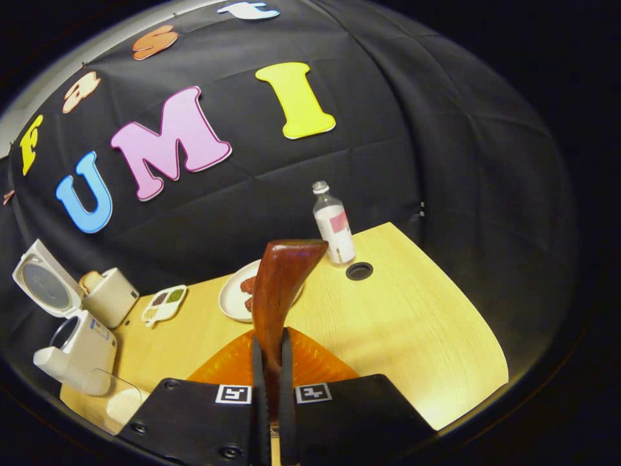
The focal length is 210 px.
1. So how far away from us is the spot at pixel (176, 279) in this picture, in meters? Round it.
~0.64 meters
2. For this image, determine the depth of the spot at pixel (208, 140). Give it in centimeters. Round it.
~48 centimeters
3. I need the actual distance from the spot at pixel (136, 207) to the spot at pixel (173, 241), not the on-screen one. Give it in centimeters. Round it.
~19 centimeters
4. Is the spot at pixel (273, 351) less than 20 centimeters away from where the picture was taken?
yep
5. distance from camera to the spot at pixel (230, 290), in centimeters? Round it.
~45 centimeters
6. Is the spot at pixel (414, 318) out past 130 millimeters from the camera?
yep
